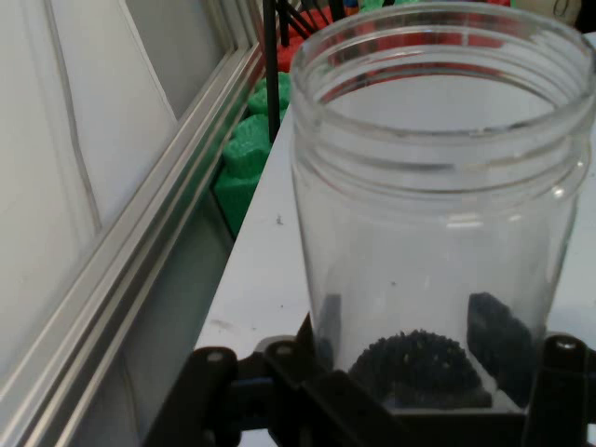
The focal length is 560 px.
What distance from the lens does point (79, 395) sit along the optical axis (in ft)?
1.62

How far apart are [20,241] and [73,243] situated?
71mm

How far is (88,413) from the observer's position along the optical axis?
1.646ft

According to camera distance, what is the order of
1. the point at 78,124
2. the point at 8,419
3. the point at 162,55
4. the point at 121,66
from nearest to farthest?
the point at 8,419 < the point at 78,124 < the point at 121,66 < the point at 162,55

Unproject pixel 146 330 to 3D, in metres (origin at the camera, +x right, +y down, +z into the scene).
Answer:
(-0.193, 0.136, 0.722)

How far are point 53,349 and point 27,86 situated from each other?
27.5 centimetres

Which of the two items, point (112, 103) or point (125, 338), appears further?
point (112, 103)

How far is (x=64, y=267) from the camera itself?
604mm

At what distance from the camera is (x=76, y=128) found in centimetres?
64.4

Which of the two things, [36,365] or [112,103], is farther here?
[112,103]

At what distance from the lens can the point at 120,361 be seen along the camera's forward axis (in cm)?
65.7

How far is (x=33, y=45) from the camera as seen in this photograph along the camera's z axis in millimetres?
599

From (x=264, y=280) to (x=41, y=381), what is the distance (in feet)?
0.66

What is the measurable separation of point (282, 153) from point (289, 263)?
0.20 m

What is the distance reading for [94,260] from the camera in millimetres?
592

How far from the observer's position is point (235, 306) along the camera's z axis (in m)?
0.46

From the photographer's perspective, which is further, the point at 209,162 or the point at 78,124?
the point at 209,162

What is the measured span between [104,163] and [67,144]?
60 mm

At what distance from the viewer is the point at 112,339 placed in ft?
1.79

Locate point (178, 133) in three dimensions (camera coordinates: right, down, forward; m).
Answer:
(-0.169, -0.128, 0.797)

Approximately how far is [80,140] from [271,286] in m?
0.33

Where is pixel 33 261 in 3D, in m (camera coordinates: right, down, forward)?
(-0.264, 0.037, 0.569)

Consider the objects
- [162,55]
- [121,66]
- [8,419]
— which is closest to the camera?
[8,419]
